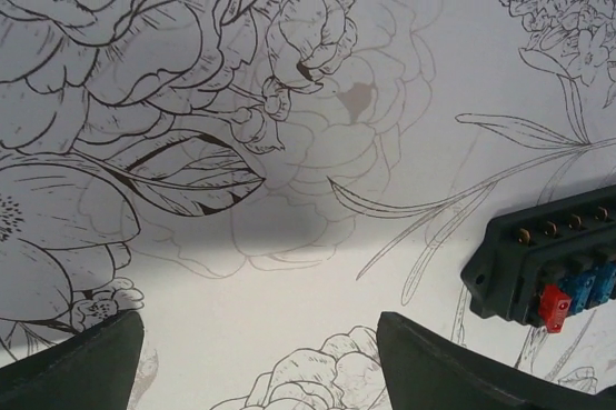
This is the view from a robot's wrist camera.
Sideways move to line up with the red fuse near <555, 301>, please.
12.7 centimetres right.

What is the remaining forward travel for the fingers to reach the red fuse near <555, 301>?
~2.1 centimetres.

